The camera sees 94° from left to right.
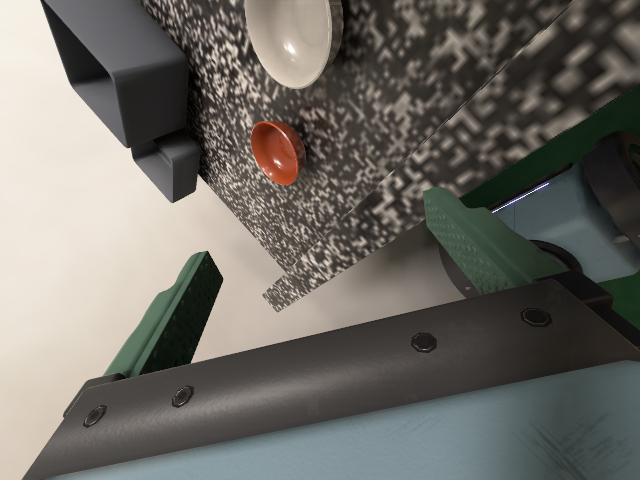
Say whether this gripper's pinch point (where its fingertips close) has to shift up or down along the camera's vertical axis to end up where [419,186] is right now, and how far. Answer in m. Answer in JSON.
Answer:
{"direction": "up", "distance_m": 0.033}

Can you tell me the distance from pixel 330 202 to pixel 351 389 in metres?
0.301

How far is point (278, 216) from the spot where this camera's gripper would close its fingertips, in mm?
291

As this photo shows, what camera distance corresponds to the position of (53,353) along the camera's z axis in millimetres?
602

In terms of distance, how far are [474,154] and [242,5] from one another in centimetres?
25.5

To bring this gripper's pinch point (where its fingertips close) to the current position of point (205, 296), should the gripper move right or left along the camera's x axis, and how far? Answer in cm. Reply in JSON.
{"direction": "left", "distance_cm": 5.2}

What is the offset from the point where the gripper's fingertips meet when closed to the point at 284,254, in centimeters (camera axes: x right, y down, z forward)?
(-5.7, 2.5, 33.7)

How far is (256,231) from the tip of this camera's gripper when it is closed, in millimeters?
371

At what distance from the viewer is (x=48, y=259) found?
2.160 feet

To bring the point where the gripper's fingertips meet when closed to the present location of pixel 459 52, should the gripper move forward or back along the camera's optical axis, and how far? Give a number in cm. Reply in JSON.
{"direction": "forward", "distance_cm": 3.5}

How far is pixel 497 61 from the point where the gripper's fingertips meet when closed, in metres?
0.154

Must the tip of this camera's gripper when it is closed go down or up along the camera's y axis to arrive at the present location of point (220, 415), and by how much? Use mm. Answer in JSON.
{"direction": "down", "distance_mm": 34}

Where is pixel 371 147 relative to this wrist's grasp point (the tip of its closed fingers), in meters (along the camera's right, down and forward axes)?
(0.048, -0.083, 0.116)

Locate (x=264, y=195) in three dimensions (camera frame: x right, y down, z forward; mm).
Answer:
(-80, -64, 428)

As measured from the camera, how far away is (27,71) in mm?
798

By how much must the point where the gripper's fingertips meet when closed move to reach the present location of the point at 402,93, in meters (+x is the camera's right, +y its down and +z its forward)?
(0.064, -0.110, 0.072)

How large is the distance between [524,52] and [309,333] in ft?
2.625

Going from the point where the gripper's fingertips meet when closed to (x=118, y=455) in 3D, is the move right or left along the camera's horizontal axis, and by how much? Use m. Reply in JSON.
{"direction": "left", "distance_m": 0.035}

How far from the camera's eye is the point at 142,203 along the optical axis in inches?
31.03

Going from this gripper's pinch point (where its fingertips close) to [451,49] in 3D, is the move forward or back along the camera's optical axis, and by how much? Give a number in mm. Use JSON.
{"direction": "forward", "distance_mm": 37}
